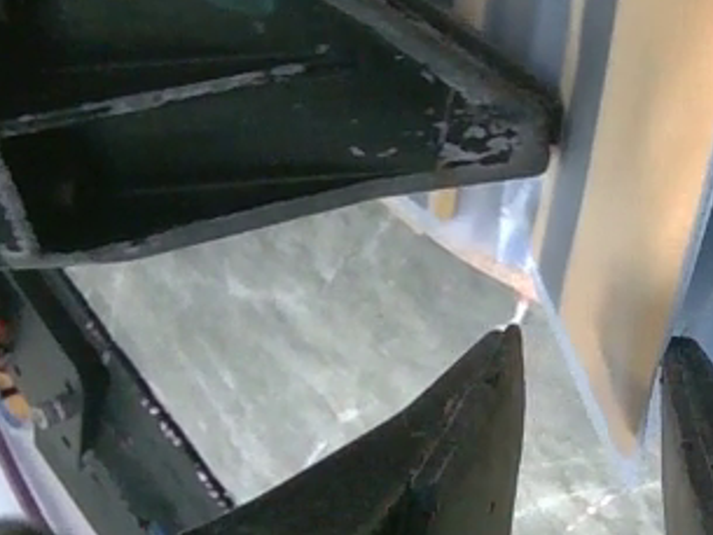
Distance between the spot at pixel 218,358 and the spot at pixel 541,174 please
Give it in cm. Digits only.
Answer:
18.5
Distance between the spot at pixel 125,318 and the spot at pixel 92,459 please
Give it in cm. Digits only.
Answer:
9.1
Distance between the spot at pixel 417,183 and the spot at pixel 33,216 please
Give it in cm. Digits only.
Answer:
5.6
Estimate how far from the lens the spot at pixel 417,183 is. Give it in cm. Digits only.
Answer:
17.0
Pick the farther one: the spot at pixel 33,216 or the spot at pixel 218,358.
Answer:
spot at pixel 218,358
Tell me the distance from the viewpoint to the spot at pixel 541,174. Give it in cm. Digits only.
Answer:
16.9
What depth does the camera see the spot at pixel 92,459 at? Give it in cm. Digits only.
Answer:
45.1
Is the spot at pixel 125,318 nearer to the point the photo was taken from than the spot at pixel 646,199? Answer yes or no.
Answer:
no
